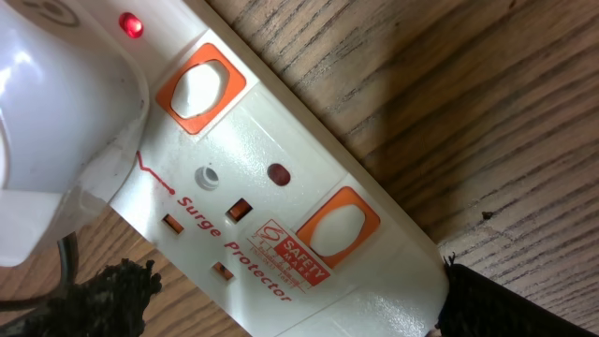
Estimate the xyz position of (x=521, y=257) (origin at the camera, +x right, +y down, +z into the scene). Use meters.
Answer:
(0.078, 0.031, 0.104)

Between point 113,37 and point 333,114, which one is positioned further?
point 333,114

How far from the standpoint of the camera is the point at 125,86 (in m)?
0.07

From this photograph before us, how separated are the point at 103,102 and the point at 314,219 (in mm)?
59

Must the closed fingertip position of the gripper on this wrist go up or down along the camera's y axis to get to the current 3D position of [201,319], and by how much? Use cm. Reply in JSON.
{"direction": "down", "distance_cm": 4.0}

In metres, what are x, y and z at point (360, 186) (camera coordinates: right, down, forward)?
(0.018, 0.006, 0.088)

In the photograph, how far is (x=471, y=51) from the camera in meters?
0.09

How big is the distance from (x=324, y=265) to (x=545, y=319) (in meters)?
0.05

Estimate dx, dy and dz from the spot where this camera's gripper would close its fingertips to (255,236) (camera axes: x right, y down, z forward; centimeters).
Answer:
(-1.2, -1.4, -0.3)

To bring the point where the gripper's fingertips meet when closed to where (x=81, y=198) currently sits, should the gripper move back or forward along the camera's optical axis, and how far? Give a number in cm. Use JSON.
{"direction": "back", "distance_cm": 1.9}

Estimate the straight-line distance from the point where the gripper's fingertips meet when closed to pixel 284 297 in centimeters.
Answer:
0.8

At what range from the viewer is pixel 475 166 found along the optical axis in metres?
0.10

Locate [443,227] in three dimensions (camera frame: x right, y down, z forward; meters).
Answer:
(0.051, 0.021, 0.106)

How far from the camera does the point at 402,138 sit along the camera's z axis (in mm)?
98

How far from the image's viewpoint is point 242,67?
84mm

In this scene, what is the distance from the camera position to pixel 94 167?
7.0 centimetres

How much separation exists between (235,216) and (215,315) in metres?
0.08

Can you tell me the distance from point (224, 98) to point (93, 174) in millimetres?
37

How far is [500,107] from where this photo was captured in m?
0.09

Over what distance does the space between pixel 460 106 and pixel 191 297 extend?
0.14m

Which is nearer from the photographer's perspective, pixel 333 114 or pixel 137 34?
pixel 137 34

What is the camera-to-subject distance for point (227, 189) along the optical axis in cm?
8.9

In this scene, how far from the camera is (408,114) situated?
0.10m
